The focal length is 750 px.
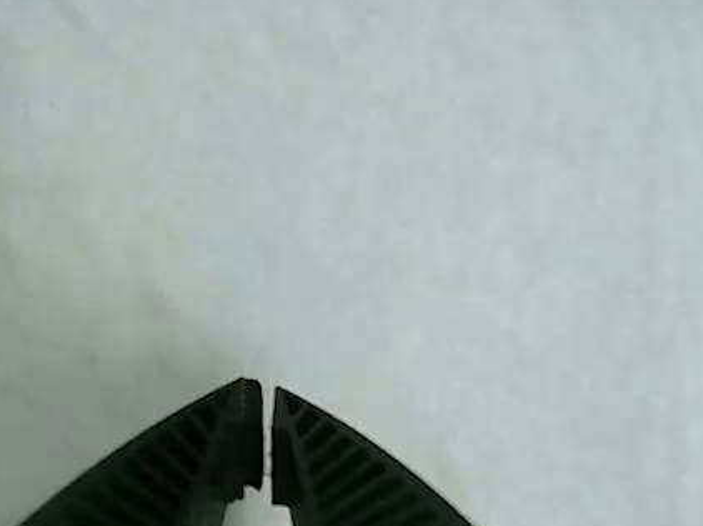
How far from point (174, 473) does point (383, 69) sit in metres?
0.088

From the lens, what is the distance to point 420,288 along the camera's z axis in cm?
14.4

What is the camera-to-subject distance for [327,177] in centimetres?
14.6

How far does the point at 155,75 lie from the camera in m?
0.146

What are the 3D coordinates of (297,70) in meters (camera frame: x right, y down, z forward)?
(-0.011, -0.038, 0.149)

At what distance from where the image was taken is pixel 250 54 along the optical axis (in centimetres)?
14.8

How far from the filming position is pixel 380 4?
0.152 meters

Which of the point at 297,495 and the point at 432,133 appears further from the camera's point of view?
the point at 432,133

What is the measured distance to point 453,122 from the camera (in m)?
0.150

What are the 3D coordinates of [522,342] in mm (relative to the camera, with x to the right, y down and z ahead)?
(32, 15, 144)

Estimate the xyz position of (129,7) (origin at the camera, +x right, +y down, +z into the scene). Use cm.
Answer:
(-4.3, -5.0, 14.7)

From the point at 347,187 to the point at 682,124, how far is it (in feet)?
0.221

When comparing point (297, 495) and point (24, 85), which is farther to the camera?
point (24, 85)

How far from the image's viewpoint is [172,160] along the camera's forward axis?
143 mm

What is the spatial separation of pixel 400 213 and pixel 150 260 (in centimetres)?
4.8

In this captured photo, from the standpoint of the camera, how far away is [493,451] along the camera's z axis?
0.140 m

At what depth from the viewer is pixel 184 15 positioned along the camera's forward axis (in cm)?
14.8

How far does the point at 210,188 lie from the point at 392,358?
0.047m

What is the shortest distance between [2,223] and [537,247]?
102mm
